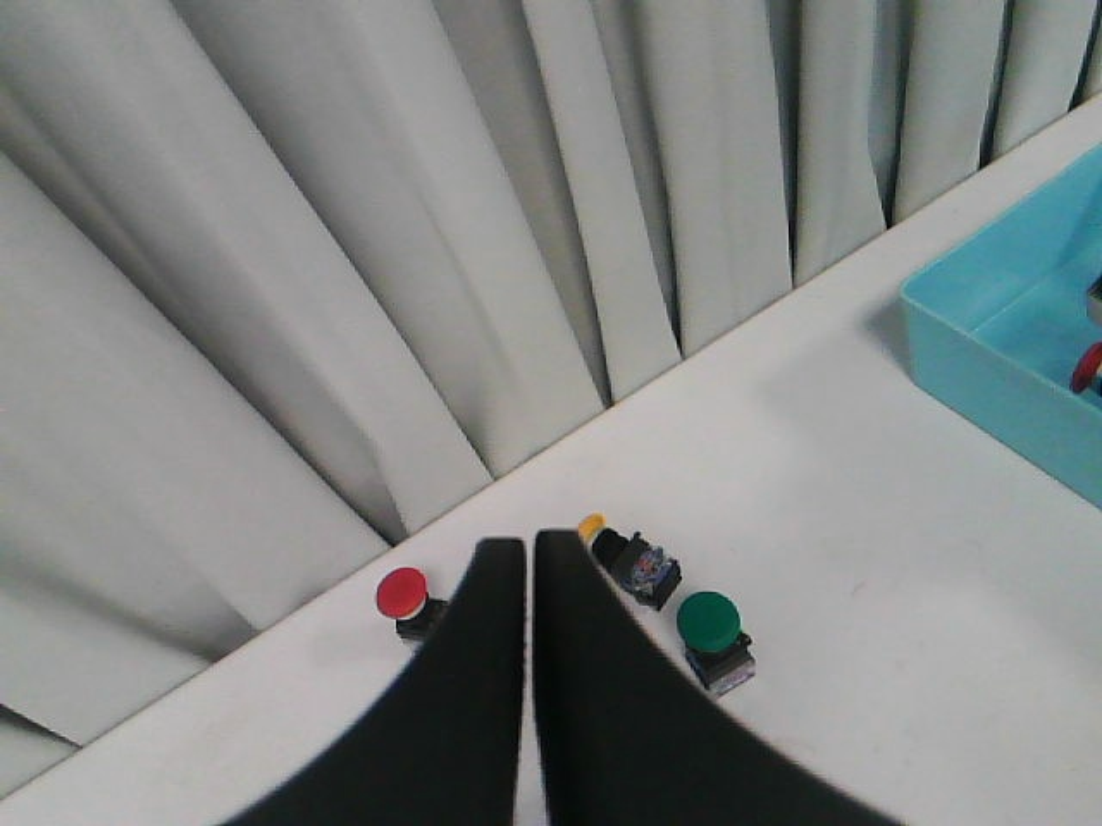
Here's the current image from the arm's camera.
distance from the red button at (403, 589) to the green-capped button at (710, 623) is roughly 22 centimeters
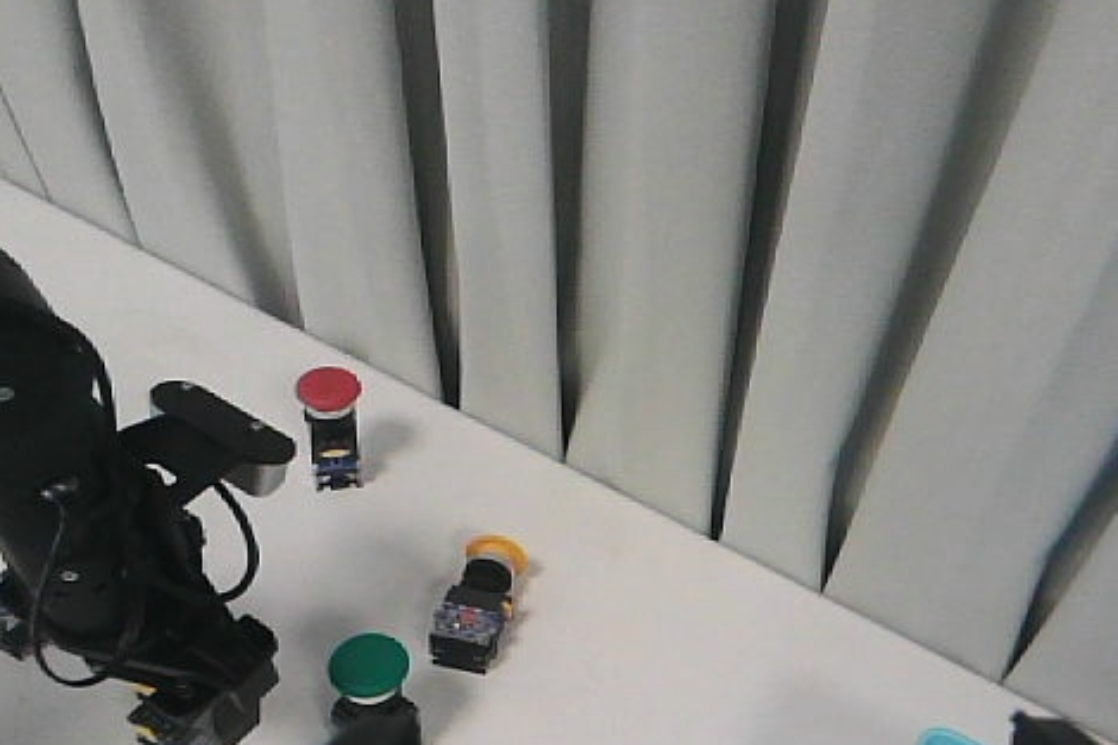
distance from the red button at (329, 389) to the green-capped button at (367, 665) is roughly 21 centimeters
